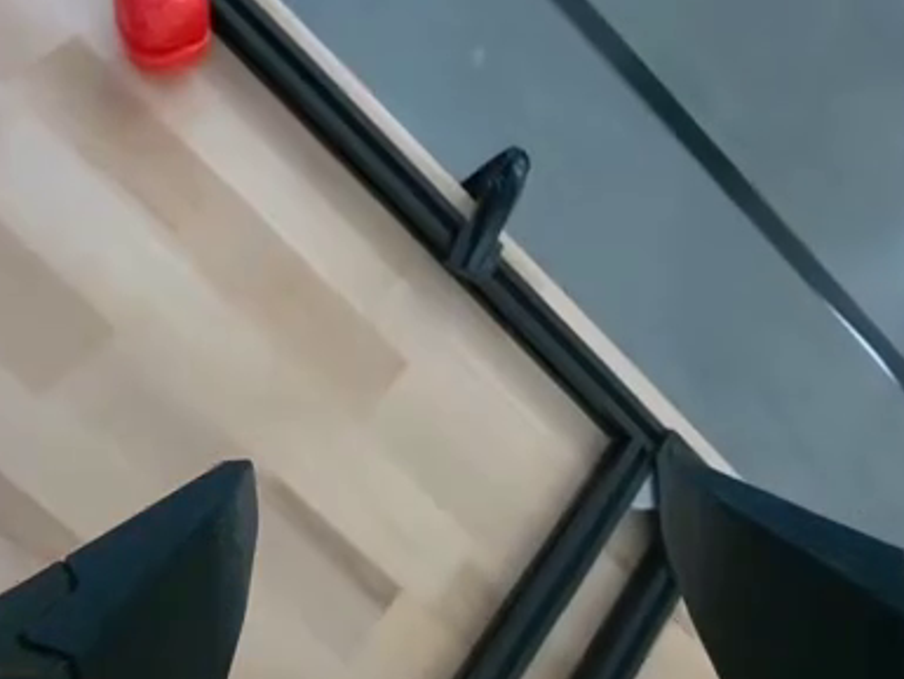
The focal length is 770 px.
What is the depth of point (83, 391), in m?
0.331
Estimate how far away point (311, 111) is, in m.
0.383
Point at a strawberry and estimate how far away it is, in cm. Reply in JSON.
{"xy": [163, 12], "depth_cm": 33.7}
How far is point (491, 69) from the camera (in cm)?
149.9
